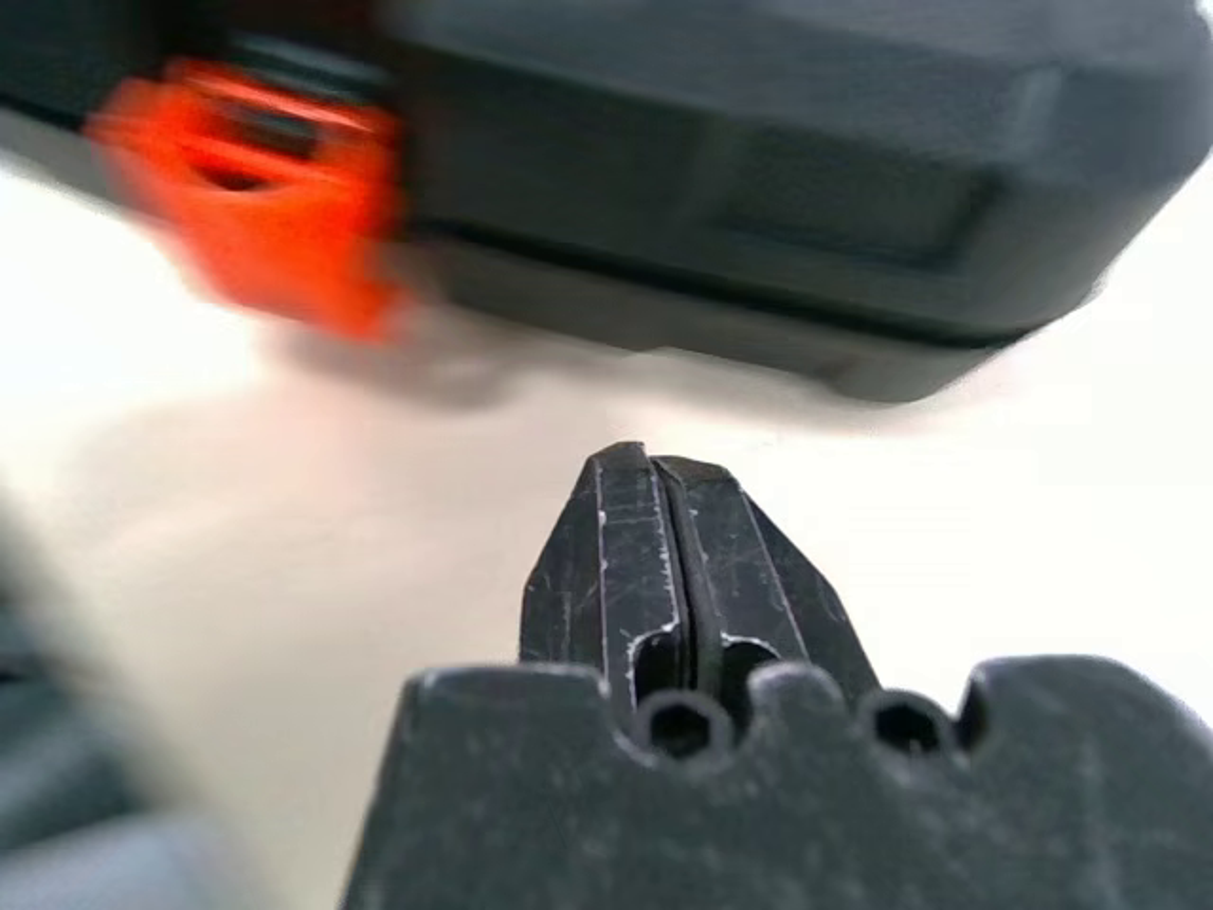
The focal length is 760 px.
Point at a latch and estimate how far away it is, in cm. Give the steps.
Position in the image: (258, 188)
Edges: (220, 296), (279, 88)
Size in pixels = sqrt((279 - 220)^2 + (296 - 88)^2) = 216 px
Actual size: about 3.2 cm
Distance from the camera = focal length * actual size / size in pixels = 760 * 3.2 / 216 = 11.3 cm
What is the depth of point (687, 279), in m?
0.124
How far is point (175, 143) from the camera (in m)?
0.100
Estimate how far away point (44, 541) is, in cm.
12.0
